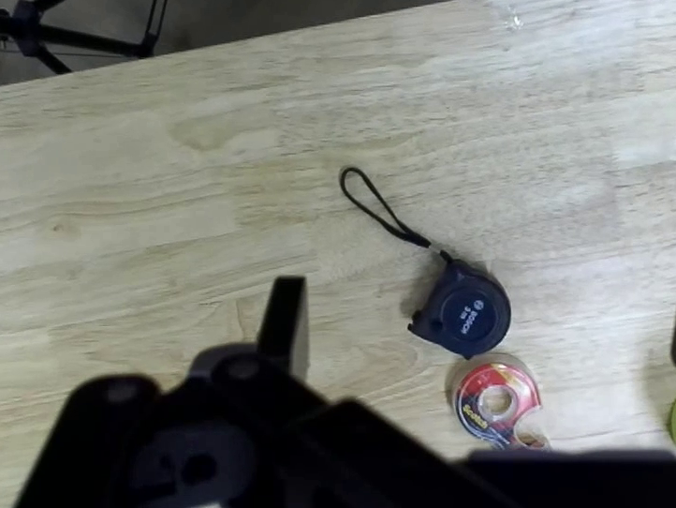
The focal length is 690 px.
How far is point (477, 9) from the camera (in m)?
0.484
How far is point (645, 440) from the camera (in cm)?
52.7
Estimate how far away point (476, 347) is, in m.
0.489
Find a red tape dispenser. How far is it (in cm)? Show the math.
Position in the image: (498, 403)
Edges: (456, 412), (539, 397)
Size in the image = √((539 − 456)² + (412 − 397)²) = 84 px
True size ≈ 6.2 cm
Distance = focal length × true size ÷ size in the image = 690 × 6.2 ÷ 84 = 50.9 cm
